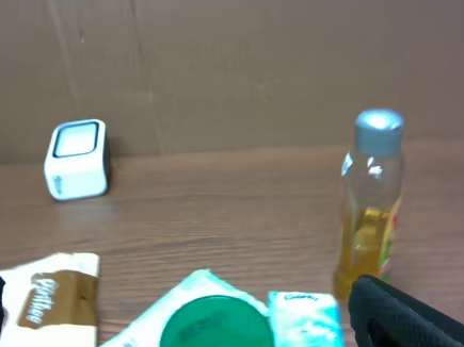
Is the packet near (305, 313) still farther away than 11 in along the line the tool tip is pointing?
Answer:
No.
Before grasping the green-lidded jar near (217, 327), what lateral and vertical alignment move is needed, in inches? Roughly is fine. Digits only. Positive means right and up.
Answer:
(1, -4)
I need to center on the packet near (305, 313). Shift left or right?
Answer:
right
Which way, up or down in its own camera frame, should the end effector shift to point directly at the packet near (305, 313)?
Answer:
down
